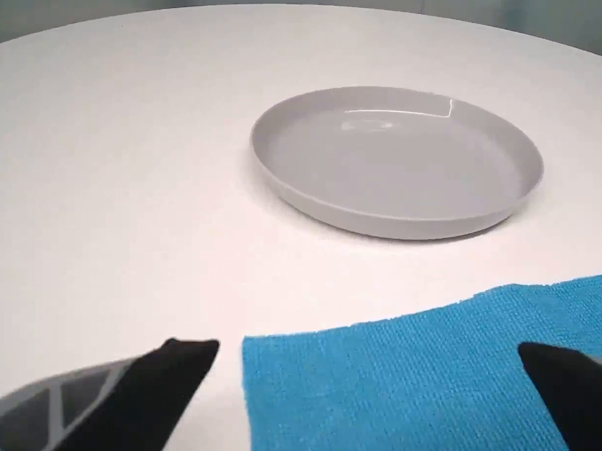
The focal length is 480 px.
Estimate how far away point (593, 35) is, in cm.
124.1
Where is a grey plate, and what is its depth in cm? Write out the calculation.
Location: (388, 162)
Edge pixels: (251, 137), (533, 187)
Apparent size = √((533 - 251)² + (187 - 137)²) = 286 px
Physical size ≈ 17.8 cm
Distance from the camera = focal length × physical size / apparent size = 480 × 17.8 / 286 = 29.9 cm
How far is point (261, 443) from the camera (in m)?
0.152
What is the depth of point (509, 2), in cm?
104.7
